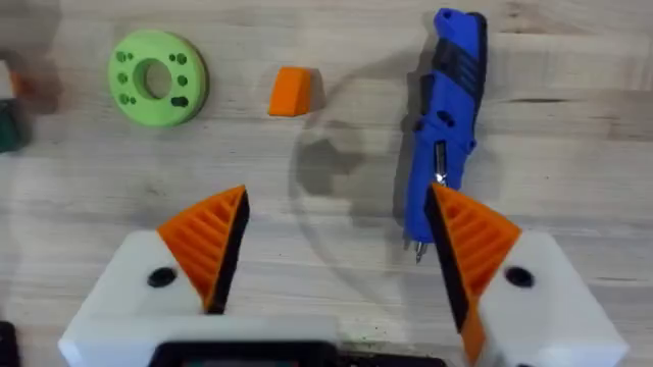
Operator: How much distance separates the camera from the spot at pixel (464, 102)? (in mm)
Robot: 312 mm
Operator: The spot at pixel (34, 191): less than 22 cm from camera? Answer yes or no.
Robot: no
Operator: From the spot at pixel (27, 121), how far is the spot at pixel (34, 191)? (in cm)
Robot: 7.4 cm
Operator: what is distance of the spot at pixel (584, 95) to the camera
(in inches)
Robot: 13.4 in
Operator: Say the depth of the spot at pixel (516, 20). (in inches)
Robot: 13.1 in
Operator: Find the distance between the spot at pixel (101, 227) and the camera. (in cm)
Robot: 40.3 cm
